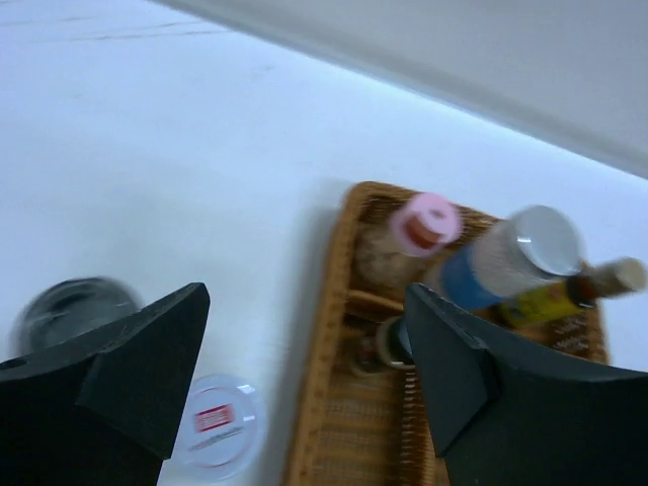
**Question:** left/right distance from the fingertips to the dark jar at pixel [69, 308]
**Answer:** left: 12.8 centimetres

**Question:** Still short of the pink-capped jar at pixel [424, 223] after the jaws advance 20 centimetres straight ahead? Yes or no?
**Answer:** no

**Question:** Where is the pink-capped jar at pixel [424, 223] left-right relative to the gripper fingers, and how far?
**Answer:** right: 9.2 centimetres

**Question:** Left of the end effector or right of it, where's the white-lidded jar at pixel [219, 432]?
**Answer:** left

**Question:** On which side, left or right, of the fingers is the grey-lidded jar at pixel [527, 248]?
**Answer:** right

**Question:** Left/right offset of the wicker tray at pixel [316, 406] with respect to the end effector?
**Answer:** right: 0.5 centimetres

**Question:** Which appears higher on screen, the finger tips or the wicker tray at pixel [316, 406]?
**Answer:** the finger tips

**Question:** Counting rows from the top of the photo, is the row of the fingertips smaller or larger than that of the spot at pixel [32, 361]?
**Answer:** smaller

